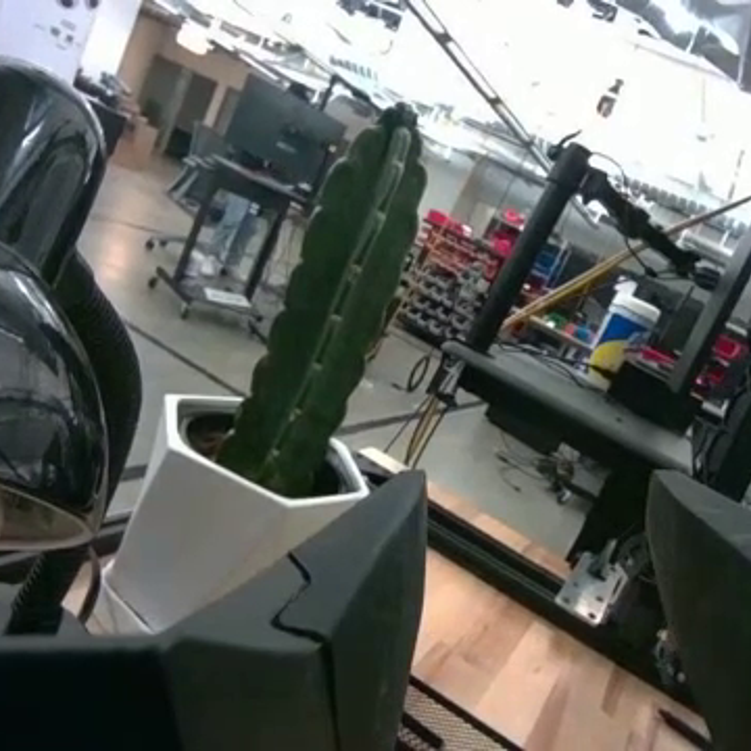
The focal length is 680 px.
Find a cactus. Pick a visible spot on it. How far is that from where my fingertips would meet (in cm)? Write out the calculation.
Where the fingertips would meet: pixel (542, 501), depth ≈ 11.0 cm
Cactus: pixel (364, 217), depth ≈ 38.3 cm
Ahead = object depth − fingertip depth = 38.3 − 11.0 = 27.3 cm
Right of the fingertips ≈ -7.5 cm
Down from the fingertips ≈ -11.3 cm
Straight-line distance = √(ahead² + right² + down²) = √(27.3² + (-7.5)² + (-11.3)²) = 30.5 cm
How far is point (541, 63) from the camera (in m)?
4.162
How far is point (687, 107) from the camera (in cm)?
388.9
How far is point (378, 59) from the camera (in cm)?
446.6
